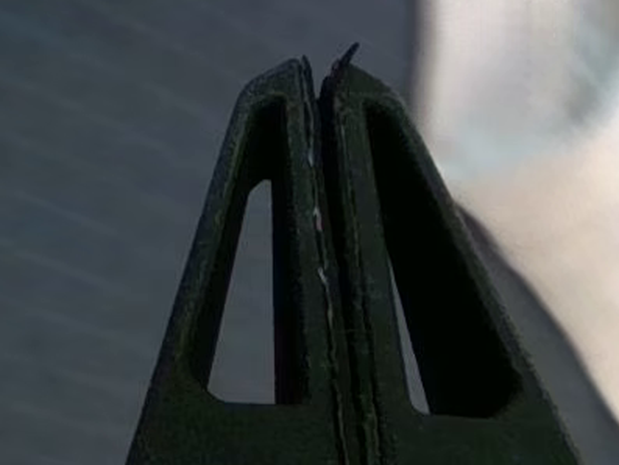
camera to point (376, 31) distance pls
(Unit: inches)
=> 6.1 inches
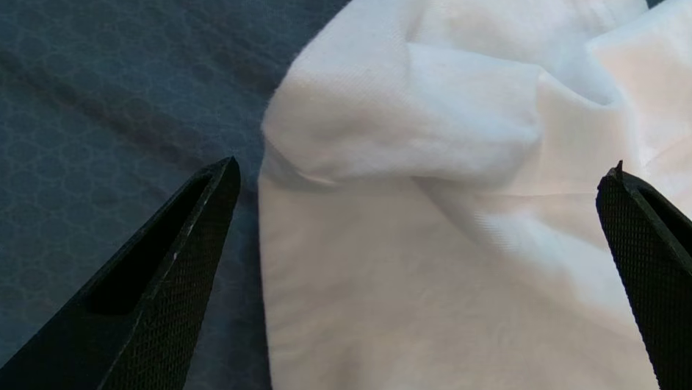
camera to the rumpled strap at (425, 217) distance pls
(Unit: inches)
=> 5.2 inches
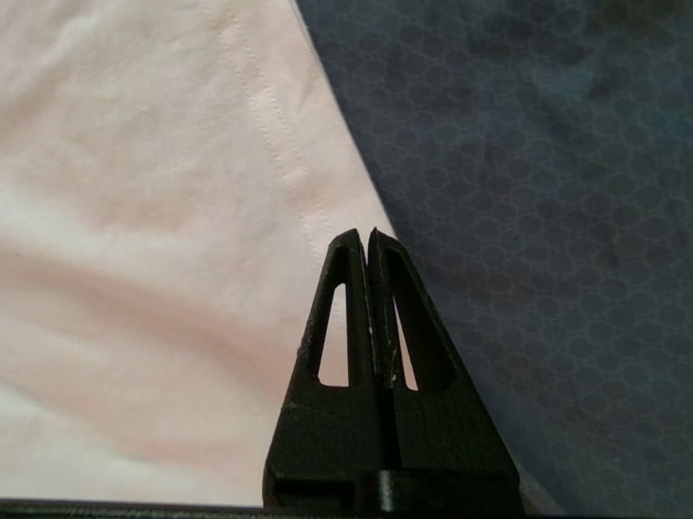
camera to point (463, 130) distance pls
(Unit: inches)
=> 5.7 inches
